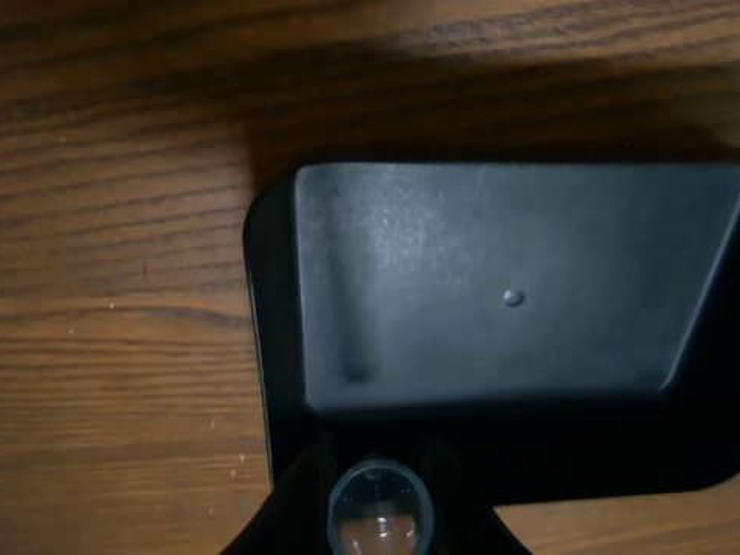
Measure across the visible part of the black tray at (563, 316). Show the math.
Real span: about 12.5 cm
Opposite edges: (561, 165), (561, 498)
Apparent span = 498 - 165 = 333 px
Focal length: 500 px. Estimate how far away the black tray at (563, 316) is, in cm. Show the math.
Depth = focal length * real span / apparent span = 500 * 12.5 / 333 = 18.8 cm
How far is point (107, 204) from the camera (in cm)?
15.9
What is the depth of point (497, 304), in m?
0.190
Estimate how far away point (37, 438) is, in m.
0.200
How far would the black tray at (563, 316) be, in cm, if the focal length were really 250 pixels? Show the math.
Depth = focal length * real span / apparent span = 250 * 12.5 / 333 = 9.4 cm
